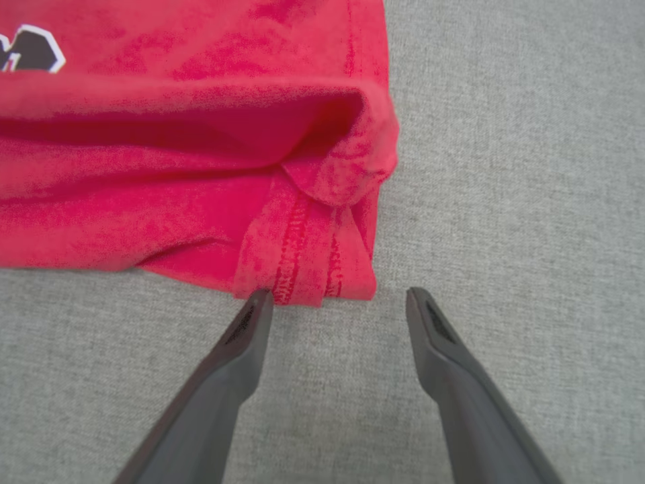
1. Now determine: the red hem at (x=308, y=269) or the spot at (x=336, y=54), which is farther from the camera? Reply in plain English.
Of the red hem at (x=308, y=269) and the spot at (x=336, y=54), the one with the larger depth is the spot at (x=336, y=54).
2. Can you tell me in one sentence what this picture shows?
Two dark gripper fingers are positioned near the edge of a folded red cloth lying on a grey surface.
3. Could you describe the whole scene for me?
A loosely folded red cloth with stitched edges lies on a plain grey, fabric-like surface, with part of a black and white print showing at the upper left. Two dark gripper fingers reach in from the bottom, with the left one close to the cloth's lower edge. The right side of the surface is empty.
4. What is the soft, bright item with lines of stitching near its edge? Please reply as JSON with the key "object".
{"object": "folded piece of red fabric"}
